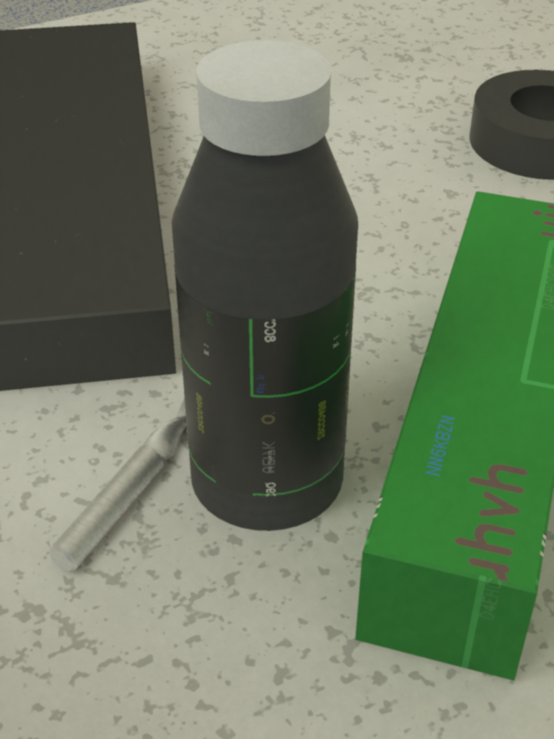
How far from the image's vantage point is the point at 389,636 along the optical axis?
0.276 m

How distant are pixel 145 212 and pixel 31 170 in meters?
0.053

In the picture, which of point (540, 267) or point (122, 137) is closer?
point (540, 267)

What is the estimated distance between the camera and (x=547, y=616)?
11.36 inches

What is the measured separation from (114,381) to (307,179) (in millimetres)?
136

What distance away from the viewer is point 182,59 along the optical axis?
1.757 feet

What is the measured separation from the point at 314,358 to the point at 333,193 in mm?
43

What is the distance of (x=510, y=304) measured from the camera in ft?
1.077

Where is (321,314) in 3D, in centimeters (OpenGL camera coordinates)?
(1.1, 1.3, -26.4)

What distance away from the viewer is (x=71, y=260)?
0.360 metres

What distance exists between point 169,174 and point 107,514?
19.4cm

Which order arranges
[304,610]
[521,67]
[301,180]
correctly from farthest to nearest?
[521,67], [304,610], [301,180]

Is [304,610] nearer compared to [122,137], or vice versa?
[304,610]

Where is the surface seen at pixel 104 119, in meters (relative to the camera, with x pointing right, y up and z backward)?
(-0.069, 0.100, -0.431)

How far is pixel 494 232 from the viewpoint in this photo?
357 mm

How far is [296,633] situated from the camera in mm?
284

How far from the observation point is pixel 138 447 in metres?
0.335
